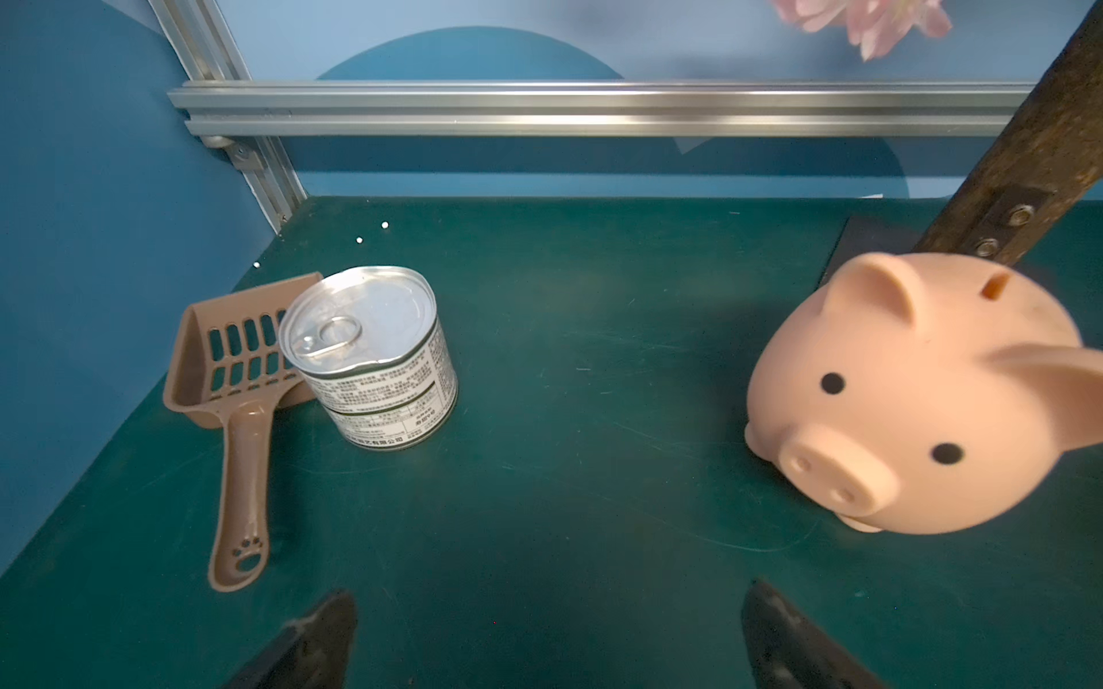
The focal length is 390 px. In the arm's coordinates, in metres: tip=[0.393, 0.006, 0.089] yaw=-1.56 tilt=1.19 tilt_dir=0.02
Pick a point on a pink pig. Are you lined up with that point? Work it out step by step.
Pink pig: at (931, 406)
Going straight down, the gripper lands at: (548, 632)
Offset right in the picture ≈ 0.122 m
Offset up in the picture ≈ 0.045 m
Picture right, in the arm's axes = (cos(yaw), sin(yaw)) = (cos(-1.56), sin(-1.56)) = (0.011, -1.000)
Picture up, in the arm's axes = (-sin(yaw), cos(yaw)) = (1.000, 0.011)
Move = offset right × picture right + offset up × picture up = 0.122 × (0.011, -1.000) + 0.045 × (1.000, 0.011) = (0.046, -0.122) m
New position = tip + move = (0.393, 0.006) + (0.046, -0.122) = (0.439, -0.116) m
Distance to move = √(0.046² + (-0.122)²) = 0.130 m
Lined up (within 0.02 m)? 0.130 ≥ 0.02, so no
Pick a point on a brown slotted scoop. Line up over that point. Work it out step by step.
Brown slotted scoop: at (239, 406)
Going straight down, the gripper lands at: (548, 632)
Offset right in the picture ≈ -0.159 m
Offset up in the picture ≈ 0.089 m
Picture right, in the arm's axes = (cos(yaw), sin(yaw)) = (cos(-1.56), sin(-1.56)) = (0.011, -1.000)
Picture up, in the arm's axes = (-sin(yaw), cos(yaw)) = (1.000, 0.011)
Move = offset right × picture right + offset up × picture up = -0.159 × (0.011, -1.000) + 0.089 × (1.000, 0.011) = (0.087, 0.160) m
New position = tip + move = (0.393, 0.006) + (0.087, 0.160) = (0.480, 0.166) m
Distance to move = √(0.087² + 0.160²) = 0.182 m
Lined up to begin with (within 0.02 m)? 0.182 ≥ 0.02, so no
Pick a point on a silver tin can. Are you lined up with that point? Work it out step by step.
Silver tin can: at (370, 353)
Going straight down, the gripper lands at: (548, 632)
Offset right in the picture ≈ -0.078 m
Offset up in the picture ≈ 0.090 m
Picture right, in the arm's axes = (cos(yaw), sin(yaw)) = (cos(-1.56), sin(-1.56)) = (0.011, -1.000)
Picture up, in the arm's axes = (-sin(yaw), cos(yaw)) = (1.000, 0.011)
Move = offset right × picture right + offset up × picture up = -0.078 × (0.011, -1.000) + 0.090 × (1.000, 0.011) = (0.089, 0.079) m
New position = tip + move = (0.393, 0.006) + (0.089, 0.079) = (0.482, 0.085) m
Distance to move = √(0.089² + 0.079²) = 0.119 m
Lined up (within 0.02 m)? 0.119 ≥ 0.02, so no
